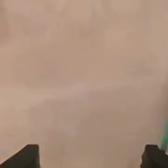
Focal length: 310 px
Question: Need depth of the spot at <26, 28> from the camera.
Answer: About 214 millimetres from the camera.

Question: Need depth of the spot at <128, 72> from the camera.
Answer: About 206 millimetres from the camera.

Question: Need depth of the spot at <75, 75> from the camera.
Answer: About 208 millimetres from the camera.

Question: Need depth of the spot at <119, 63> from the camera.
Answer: About 207 millimetres from the camera.

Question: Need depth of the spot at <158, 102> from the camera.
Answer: About 202 millimetres from the camera.

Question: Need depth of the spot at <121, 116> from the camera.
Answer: About 203 millimetres from the camera.

